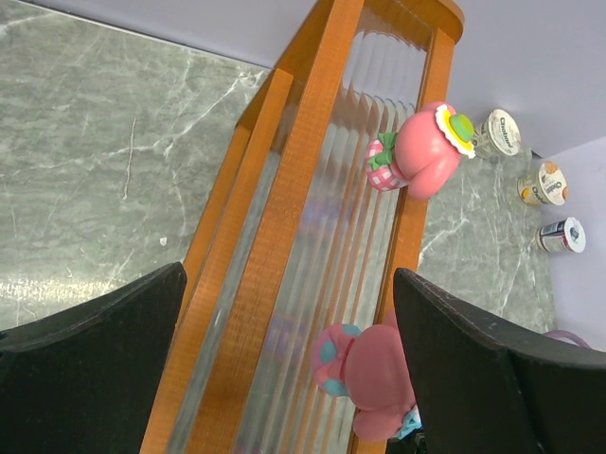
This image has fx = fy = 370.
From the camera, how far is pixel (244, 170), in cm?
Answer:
33.6 centimetres
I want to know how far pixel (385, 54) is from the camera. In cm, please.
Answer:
27.0 centimetres
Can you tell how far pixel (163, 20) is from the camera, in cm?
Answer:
48.9 centimetres
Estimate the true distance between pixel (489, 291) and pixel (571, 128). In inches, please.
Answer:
15.0 inches
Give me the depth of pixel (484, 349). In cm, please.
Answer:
7.4 centimetres
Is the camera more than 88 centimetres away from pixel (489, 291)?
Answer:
no
